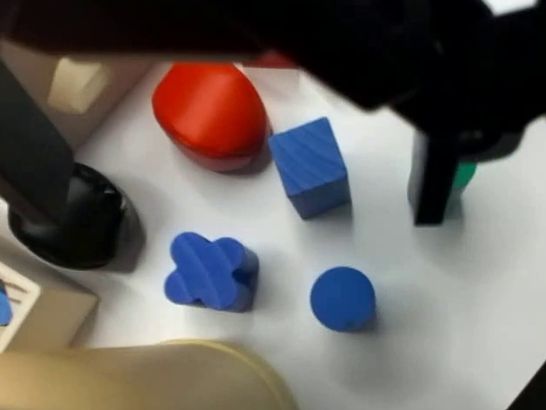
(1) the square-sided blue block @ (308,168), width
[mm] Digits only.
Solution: 29
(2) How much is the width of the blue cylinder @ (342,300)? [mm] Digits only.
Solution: 29
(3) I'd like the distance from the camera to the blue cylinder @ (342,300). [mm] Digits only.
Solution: 282
